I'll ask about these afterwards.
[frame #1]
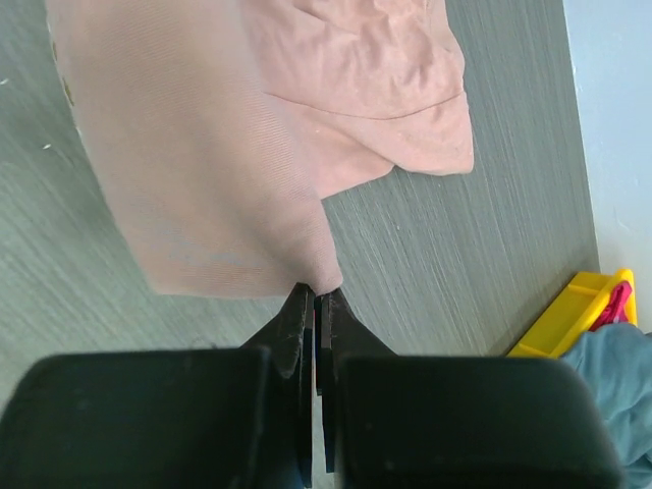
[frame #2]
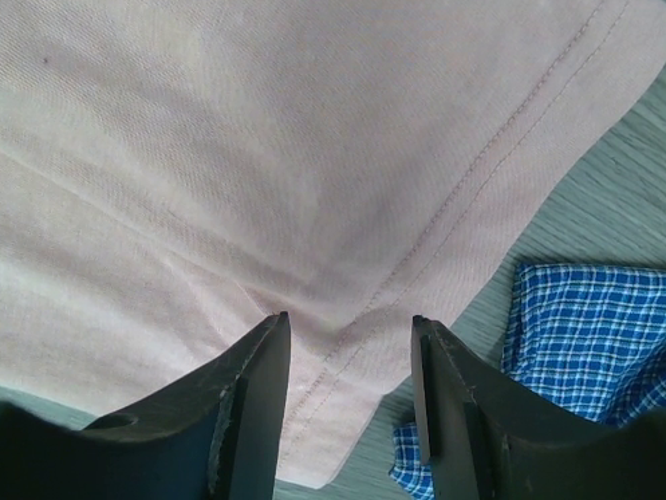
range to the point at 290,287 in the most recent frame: 17.0cm
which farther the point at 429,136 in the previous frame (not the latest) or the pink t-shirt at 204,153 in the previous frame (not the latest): the point at 429,136 in the previous frame (not the latest)
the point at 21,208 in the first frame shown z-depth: 21.2cm
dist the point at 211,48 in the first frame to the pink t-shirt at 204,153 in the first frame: 3.5cm
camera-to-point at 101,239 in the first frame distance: 23.5cm
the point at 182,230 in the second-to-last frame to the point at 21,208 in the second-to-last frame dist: 11.6cm
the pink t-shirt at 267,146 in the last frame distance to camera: 15.7cm
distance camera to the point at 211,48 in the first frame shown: 13.2cm
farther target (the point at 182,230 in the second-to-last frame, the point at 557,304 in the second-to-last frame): the point at 557,304 in the second-to-last frame
